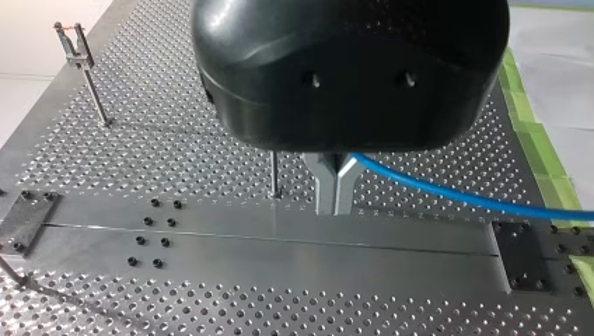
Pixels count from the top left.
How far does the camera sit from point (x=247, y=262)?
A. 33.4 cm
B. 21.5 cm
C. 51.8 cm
C

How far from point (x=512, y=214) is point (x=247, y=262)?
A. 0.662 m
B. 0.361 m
B

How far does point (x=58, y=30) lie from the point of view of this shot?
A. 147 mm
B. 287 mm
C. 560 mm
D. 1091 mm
C

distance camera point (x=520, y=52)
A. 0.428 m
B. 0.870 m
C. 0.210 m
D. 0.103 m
B

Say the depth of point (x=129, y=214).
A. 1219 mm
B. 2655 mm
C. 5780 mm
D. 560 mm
D

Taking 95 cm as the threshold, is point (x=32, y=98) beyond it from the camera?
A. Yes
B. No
A

